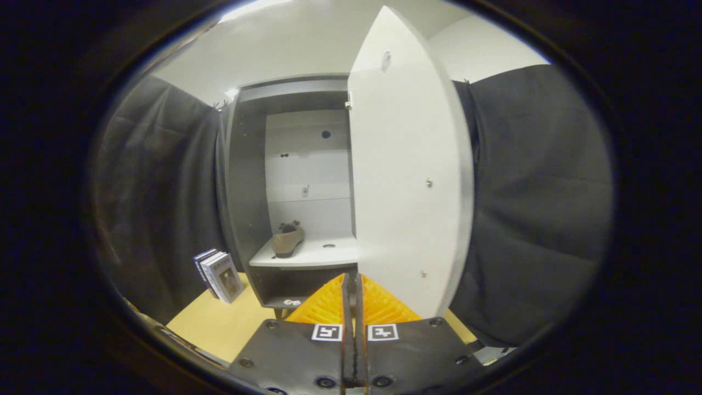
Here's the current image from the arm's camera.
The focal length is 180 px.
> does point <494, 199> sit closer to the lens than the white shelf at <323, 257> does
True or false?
false
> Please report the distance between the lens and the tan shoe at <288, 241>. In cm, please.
49.2 centimeters
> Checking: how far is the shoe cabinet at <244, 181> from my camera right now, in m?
0.476 meters
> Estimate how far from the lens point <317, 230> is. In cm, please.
73.7 centimeters
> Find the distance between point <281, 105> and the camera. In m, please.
0.540 meters
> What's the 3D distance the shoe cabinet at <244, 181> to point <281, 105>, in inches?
14.1 inches
